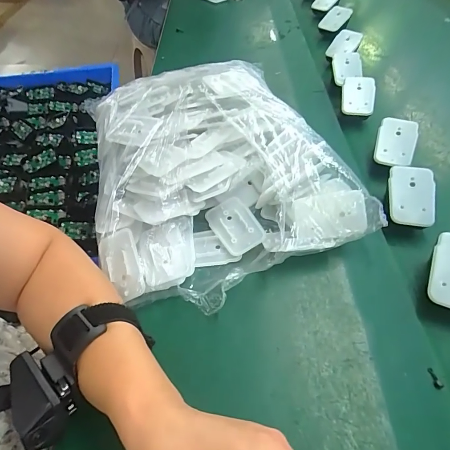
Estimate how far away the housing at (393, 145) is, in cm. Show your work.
Edge pixels: (400, 118), (390, 166)
True size ≈ 6.0 cm
Size in the image = √((400 − 390)² + (166 − 118)²) = 49 px
Focal length ≈ 340 px
Distance from the camera = focal length × true size / size in the image = 340 × 6.0 / 49 = 41.6 cm
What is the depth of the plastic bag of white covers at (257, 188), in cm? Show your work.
Edge pixels: (95, 220), (386, 220)
True size ≈ 33.5 cm
Size in the image = 386 − 95 = 291 px
Distance from the camera = focal length × true size / size in the image = 340 × 33.5 / 291 = 39.1 cm
